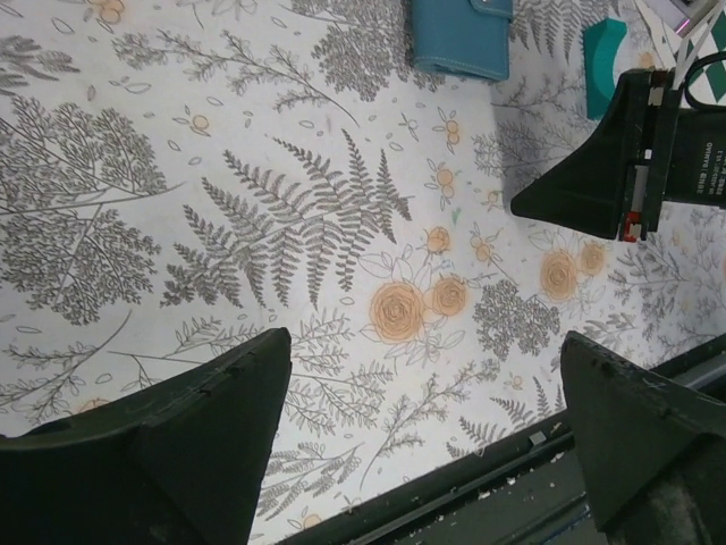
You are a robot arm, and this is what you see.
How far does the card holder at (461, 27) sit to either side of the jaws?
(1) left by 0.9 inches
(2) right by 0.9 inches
(2) right by 0.9 inches
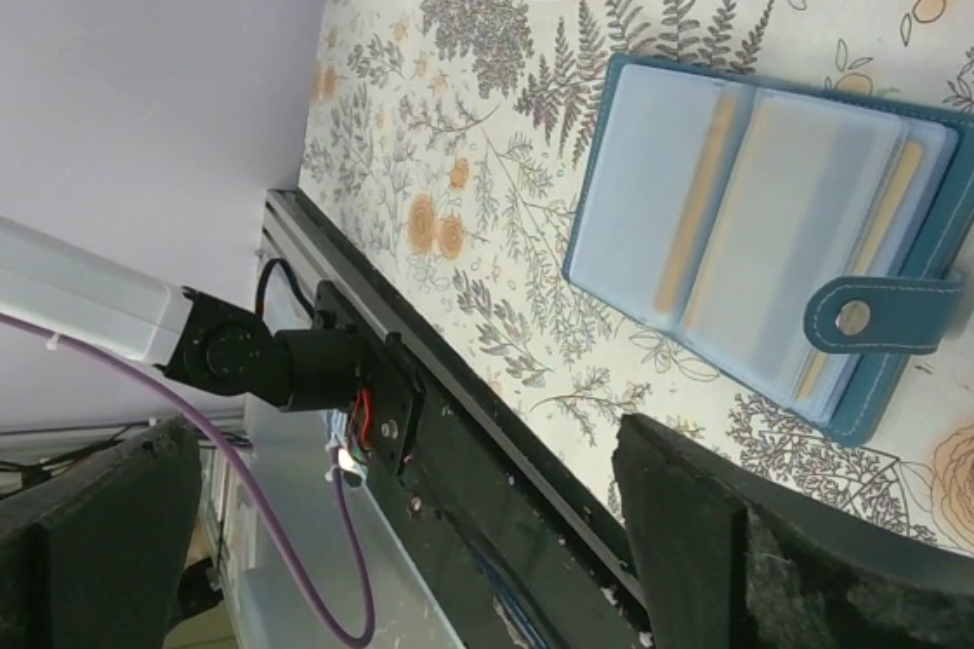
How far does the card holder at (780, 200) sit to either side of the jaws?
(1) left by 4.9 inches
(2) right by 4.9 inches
(2) right by 4.9 inches
